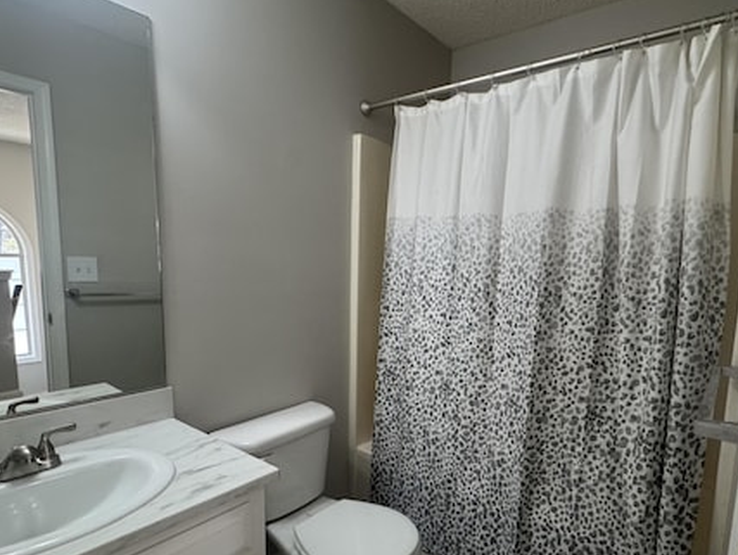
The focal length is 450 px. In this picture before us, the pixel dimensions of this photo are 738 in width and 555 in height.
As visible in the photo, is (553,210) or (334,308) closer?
(553,210)

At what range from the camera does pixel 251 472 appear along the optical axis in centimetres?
111

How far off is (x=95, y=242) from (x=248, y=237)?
45cm

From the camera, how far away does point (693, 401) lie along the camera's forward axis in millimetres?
1118

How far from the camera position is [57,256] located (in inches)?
52.4

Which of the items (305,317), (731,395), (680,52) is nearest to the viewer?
(731,395)

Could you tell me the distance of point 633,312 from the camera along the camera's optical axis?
1.26m

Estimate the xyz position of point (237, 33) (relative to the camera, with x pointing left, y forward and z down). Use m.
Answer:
(0.42, 1.66, -0.79)

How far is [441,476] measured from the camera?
171 cm

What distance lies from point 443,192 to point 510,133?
33cm

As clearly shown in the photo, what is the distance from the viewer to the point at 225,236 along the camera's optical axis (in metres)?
1.62

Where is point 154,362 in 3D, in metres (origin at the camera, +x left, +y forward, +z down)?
(0.64, 1.46, 0.27)

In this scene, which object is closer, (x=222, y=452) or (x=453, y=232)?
(x=222, y=452)

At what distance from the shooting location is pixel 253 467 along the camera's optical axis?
1134 millimetres

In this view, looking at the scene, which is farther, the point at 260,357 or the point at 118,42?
the point at 260,357

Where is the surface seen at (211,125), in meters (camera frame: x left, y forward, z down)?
(0.49, 1.59, -0.48)

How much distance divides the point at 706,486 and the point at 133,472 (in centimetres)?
166

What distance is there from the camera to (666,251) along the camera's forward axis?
3.93ft

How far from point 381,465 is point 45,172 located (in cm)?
153

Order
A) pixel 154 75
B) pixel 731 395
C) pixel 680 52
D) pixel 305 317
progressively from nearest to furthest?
1. pixel 731 395
2. pixel 680 52
3. pixel 154 75
4. pixel 305 317

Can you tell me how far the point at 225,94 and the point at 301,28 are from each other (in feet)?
1.43

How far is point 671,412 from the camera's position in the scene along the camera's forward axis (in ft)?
3.75

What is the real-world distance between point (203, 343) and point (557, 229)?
124 cm
